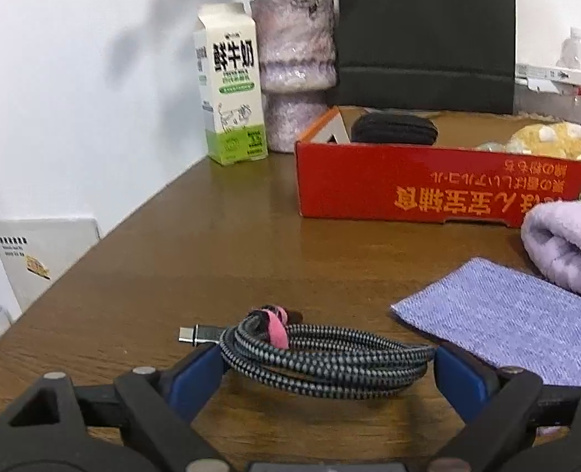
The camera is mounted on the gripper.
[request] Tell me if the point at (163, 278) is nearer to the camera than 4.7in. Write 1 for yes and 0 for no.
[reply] 0
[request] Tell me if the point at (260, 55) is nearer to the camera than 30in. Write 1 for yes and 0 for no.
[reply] 1
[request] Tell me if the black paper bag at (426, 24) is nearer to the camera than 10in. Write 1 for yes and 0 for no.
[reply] 0
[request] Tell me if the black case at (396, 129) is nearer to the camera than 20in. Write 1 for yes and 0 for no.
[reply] 1
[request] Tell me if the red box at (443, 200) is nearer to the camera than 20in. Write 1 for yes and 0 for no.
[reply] 1
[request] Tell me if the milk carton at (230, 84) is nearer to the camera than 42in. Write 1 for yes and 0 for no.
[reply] 1
